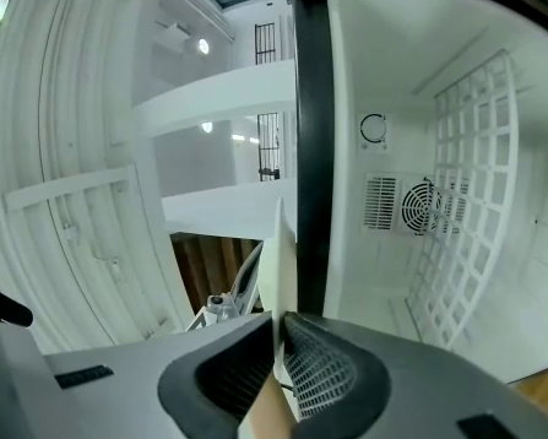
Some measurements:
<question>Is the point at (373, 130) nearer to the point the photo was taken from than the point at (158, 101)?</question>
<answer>yes</answer>
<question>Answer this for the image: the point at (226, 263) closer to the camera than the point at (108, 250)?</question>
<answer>no</answer>
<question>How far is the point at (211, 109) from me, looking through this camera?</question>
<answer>97.7cm</answer>
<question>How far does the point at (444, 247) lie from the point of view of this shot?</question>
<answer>21.8cm</answer>
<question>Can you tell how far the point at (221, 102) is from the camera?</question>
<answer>94.2cm</answer>
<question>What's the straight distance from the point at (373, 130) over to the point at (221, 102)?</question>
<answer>98.0cm</answer>
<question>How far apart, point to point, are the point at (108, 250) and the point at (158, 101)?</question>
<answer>137.9cm</answer>
